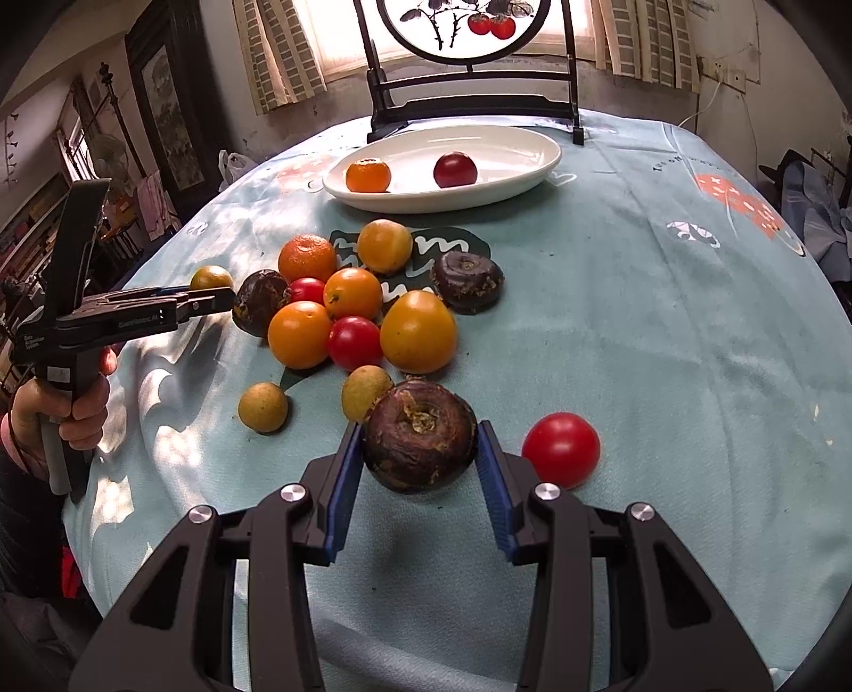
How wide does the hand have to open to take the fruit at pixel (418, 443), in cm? Roughly 4.0cm.
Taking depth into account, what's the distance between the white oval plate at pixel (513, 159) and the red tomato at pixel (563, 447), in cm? About 33.5cm, straight-line.
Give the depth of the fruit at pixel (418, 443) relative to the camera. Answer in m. Its depth is about 0.106m.
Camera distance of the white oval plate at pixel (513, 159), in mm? 320mm, roughly.
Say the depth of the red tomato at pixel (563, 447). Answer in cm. I'd estimate 10.4cm.
